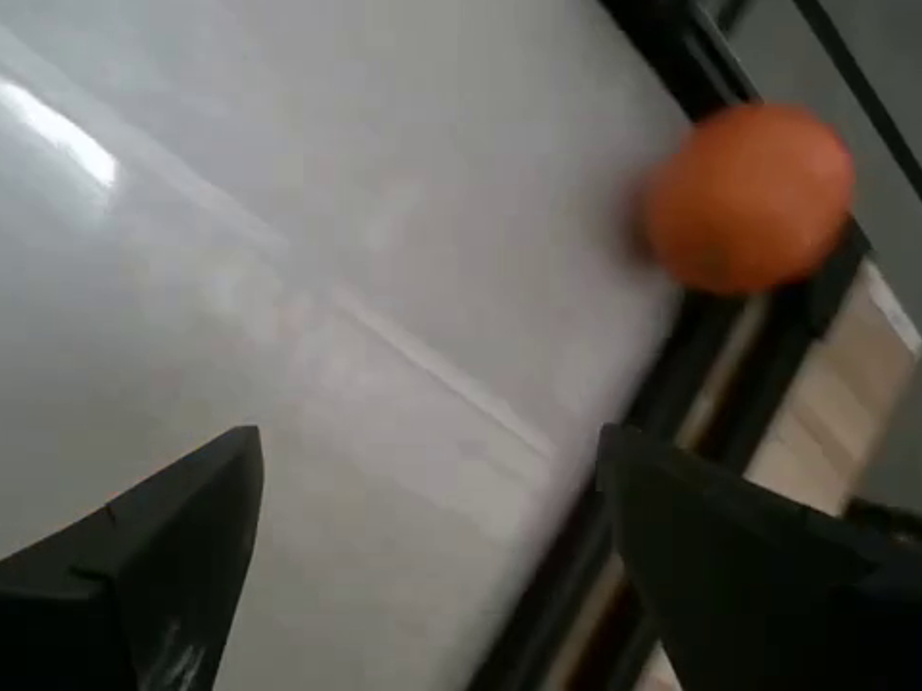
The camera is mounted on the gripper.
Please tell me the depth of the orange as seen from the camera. 9.1 inches.
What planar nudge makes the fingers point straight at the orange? 5.0 inches to the right / 1.0 inches up.
